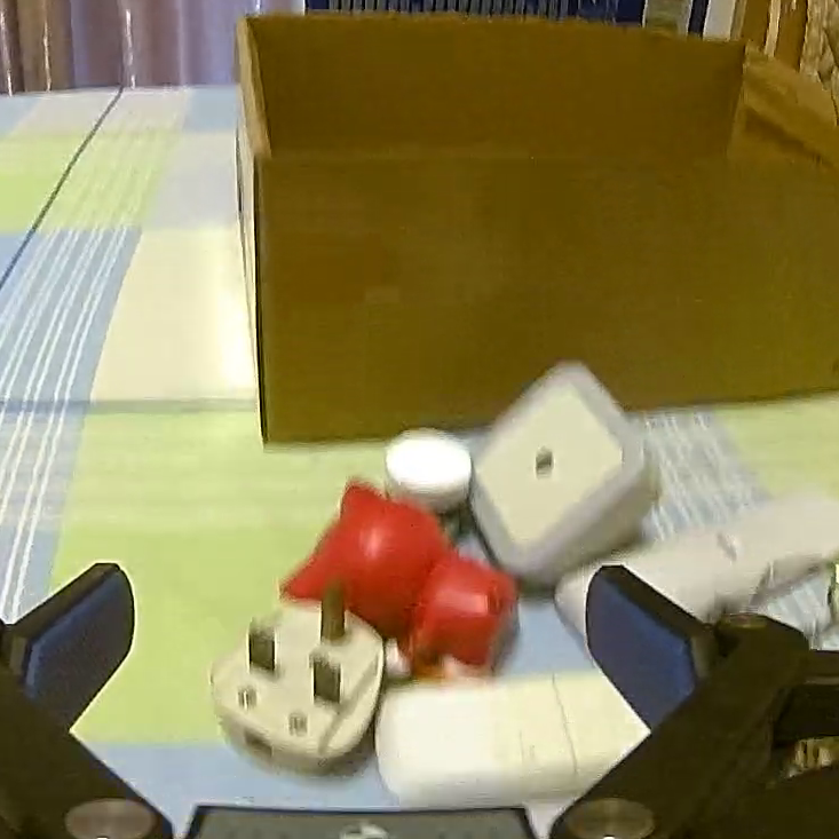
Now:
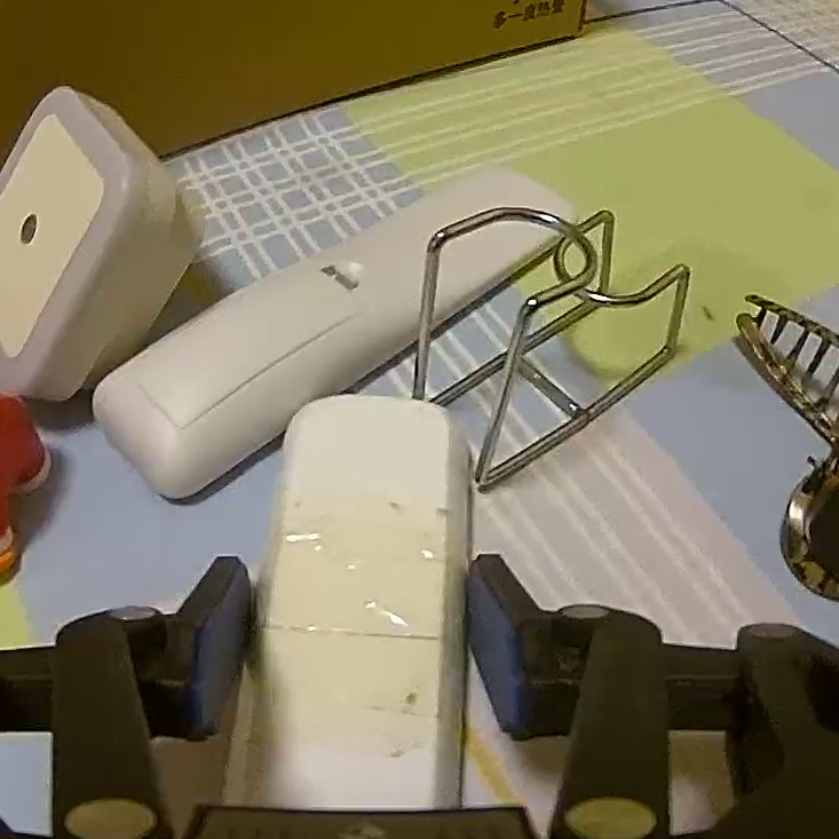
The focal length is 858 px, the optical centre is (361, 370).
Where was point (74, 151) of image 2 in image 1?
[593, 420]
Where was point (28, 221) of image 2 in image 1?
[542, 455]
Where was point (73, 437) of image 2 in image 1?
[531, 608]
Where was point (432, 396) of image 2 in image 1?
hidden
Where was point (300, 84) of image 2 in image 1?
[696, 390]
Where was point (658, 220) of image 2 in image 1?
out of view
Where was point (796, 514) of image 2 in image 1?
out of view
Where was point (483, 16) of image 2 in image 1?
[825, 364]
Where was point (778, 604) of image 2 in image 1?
out of view
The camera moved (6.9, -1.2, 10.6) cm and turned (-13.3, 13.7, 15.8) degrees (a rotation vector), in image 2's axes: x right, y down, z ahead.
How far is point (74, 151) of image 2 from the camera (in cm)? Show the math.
In image 1: (593, 420)
Lens distortion: too large to triangulate
Depth ~ 18.7 cm
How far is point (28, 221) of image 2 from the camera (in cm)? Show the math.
In image 1: (542, 455)
Lens distortion: too large to triangulate
Depth ~ 19.6 cm
